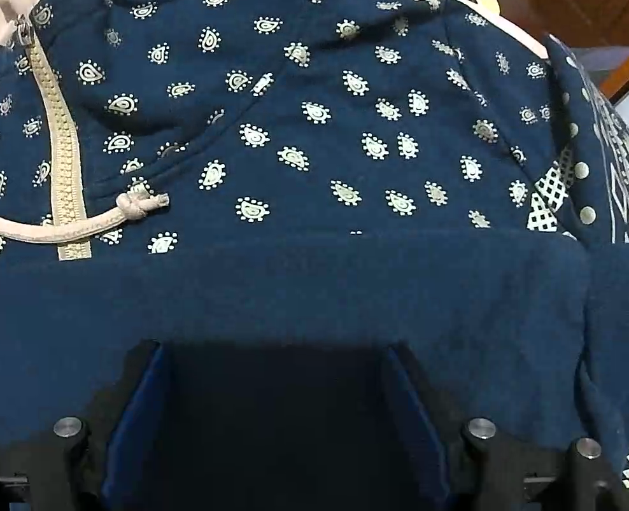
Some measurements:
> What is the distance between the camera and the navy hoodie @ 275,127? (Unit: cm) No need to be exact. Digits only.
14
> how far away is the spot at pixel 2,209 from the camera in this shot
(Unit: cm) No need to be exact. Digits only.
12
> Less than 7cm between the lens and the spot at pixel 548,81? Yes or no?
No.
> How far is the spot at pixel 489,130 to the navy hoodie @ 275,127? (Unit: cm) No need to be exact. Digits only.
9
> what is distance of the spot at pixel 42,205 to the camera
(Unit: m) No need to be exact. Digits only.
0.13
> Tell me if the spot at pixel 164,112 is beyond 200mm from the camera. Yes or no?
No.
